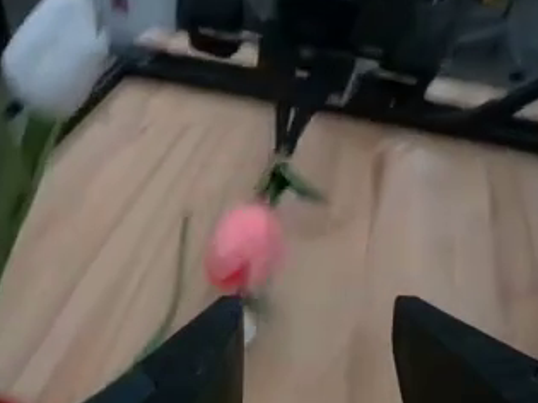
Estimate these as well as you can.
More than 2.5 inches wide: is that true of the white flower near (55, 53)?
Nope
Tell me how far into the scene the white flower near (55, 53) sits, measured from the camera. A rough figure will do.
Seen from the camera, the white flower near (55, 53) lies at a depth of 21 centimetres.
